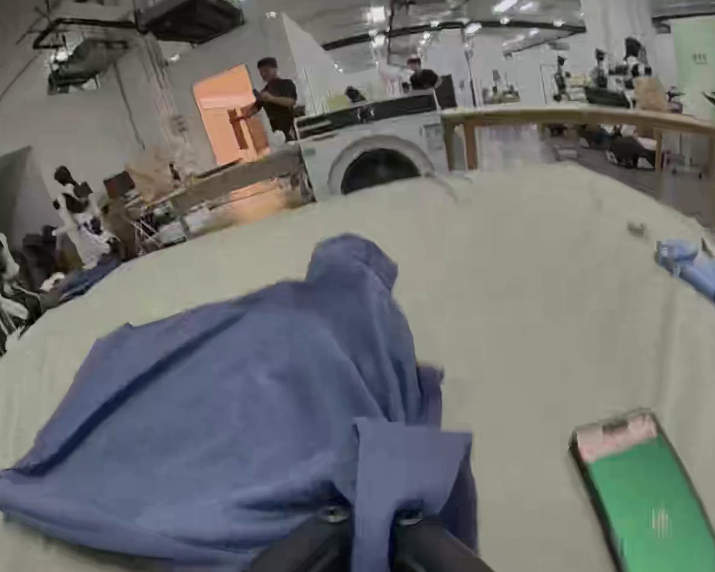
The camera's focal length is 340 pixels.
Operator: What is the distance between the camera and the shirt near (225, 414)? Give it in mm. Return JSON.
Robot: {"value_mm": 300}
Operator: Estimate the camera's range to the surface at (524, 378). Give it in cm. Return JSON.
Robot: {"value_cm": 26.6}
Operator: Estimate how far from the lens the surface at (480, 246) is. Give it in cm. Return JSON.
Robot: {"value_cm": 50.5}
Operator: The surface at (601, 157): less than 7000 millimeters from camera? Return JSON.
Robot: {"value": true}
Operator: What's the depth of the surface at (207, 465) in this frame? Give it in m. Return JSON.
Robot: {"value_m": 0.248}
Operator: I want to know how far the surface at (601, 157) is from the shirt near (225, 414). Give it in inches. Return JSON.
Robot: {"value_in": 194.7}
